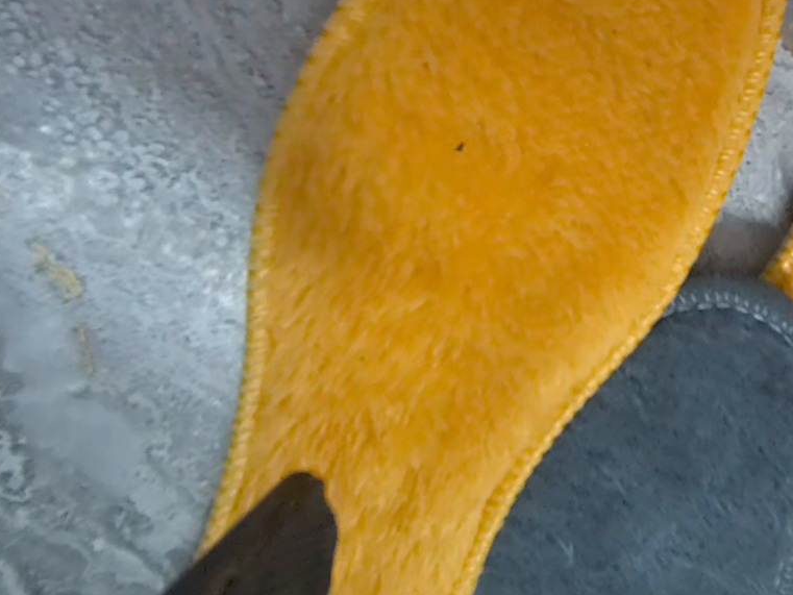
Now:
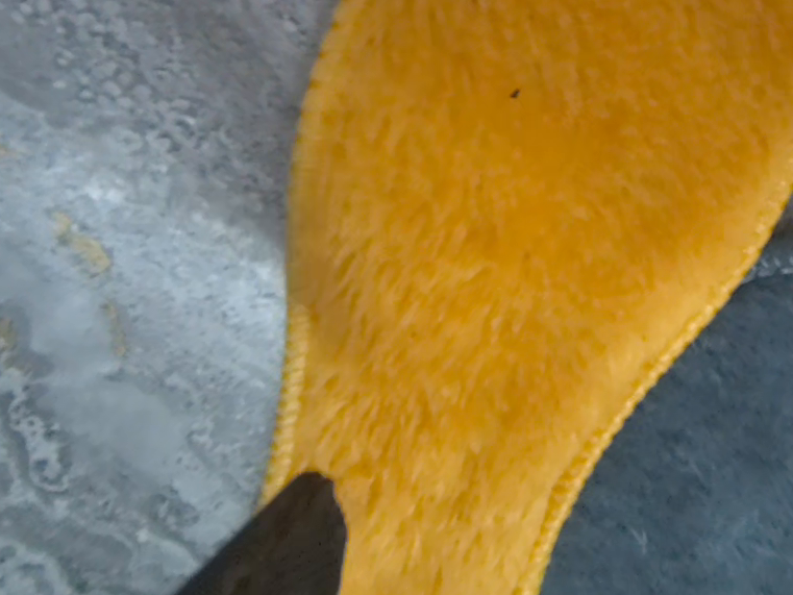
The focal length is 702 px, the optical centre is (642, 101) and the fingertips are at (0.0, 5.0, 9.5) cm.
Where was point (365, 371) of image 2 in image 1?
[316, 392]
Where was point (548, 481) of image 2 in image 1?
[482, 495]
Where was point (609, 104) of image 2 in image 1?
[543, 158]
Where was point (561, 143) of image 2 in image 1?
[500, 191]
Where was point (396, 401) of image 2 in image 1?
[343, 420]
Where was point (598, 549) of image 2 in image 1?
[528, 560]
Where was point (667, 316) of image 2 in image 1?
[593, 345]
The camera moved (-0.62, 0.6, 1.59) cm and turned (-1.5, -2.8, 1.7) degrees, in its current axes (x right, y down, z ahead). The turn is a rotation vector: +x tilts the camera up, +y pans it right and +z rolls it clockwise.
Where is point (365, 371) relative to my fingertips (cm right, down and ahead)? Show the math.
Match in image 1: (316, 392)
Lens distortion: small
Corrected for the turn = (316, 392) rotated by (1.5, 2.8, -1.7) degrees = (368, 374)
Parallax in x = 368 - 365 = 3 px, too small to triangulate
Estimated depth ≈ 11.6 cm
Right of the camera ≈ -4.6 cm
Down from the camera ≈ 4.2 cm
From the fingertips = (right, down, depth) - fingertips = (-4.6, 4.2, 11.6) - (0.0, 5.0, 9.5) = (-4.6, -0.8, 2.1) cm
Between the fingers? no
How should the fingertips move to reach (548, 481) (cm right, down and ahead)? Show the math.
Match in image 1: (482, 495)
Lens distortion: small, but non-square pixels can throw off triangulation
Estimated depth ≈ 12.9 cm
Right of the camera ≈ -1.7 cm
Down from the camera ≈ 6.5 cm
From the fingertips = (right, down, depth) - fingertips = (-1.7, 6.5, 12.9) - (0.0, 5.0, 9.5) = (-1.7, 1.5, 3.4) cm
Between the fingers? no
